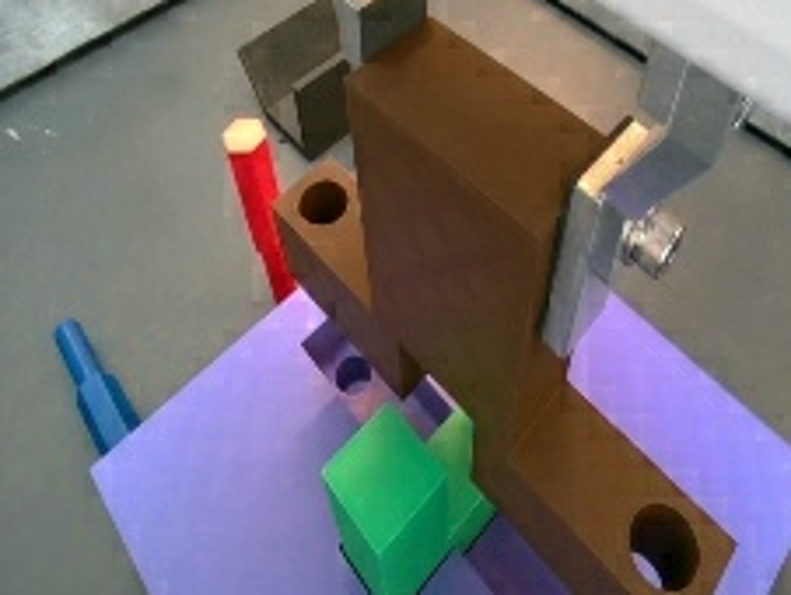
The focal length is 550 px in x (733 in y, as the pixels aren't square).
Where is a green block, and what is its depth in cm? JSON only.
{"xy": [386, 491], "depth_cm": 17.6}
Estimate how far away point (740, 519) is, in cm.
22.8
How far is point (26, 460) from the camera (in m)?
0.30
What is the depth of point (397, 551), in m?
0.18
